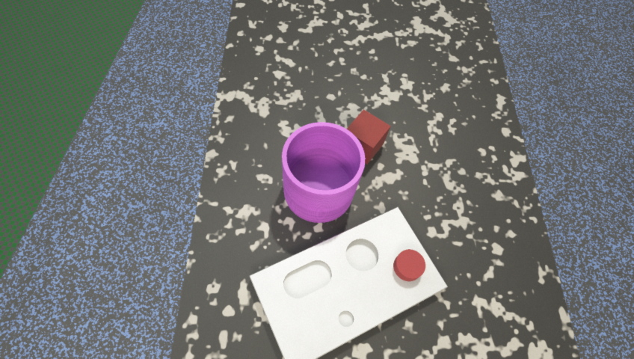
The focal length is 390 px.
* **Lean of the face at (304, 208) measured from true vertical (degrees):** 1°
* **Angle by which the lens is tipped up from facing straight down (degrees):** 27°
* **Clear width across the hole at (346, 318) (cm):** 1 centimeter
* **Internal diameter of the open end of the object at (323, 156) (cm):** 5 centimeters
